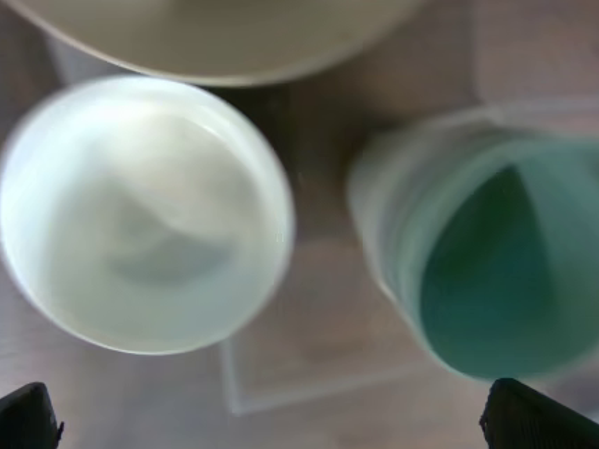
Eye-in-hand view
With respect to the fingers, the white cup @ (145,218) is located on the left.
Projected onto the approach axis, the distance from the fingertips to the white cup @ (145,218) comes to 13 cm.
